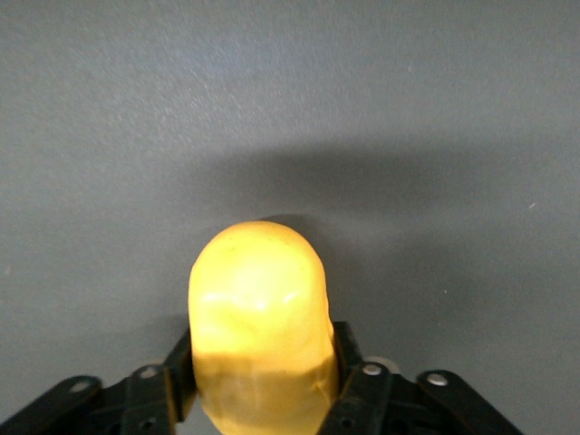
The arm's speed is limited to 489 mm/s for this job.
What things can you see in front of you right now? A rounded object, gripper fingers and a plain surface
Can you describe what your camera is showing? A smooth, rounded yellow object sits between two black gripper fingers, with a plain grey surface behind it.
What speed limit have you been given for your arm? 489 mm/s
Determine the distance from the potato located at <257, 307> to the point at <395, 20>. ~122 mm.
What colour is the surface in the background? Grey
